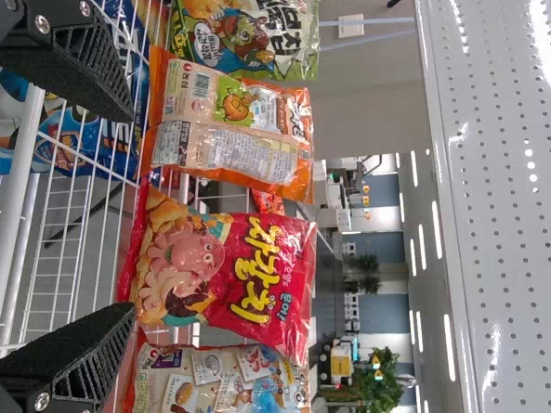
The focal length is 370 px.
camera-to-spot at pixel (102,123) distance: 47 cm
depth to the spot at pixel (239,173): 45 cm
camera-to-spot at pixel (452,307) distance: 39 cm
est. distance the spot at pixel (102,123) to the spot at pixel (463,395): 52 cm
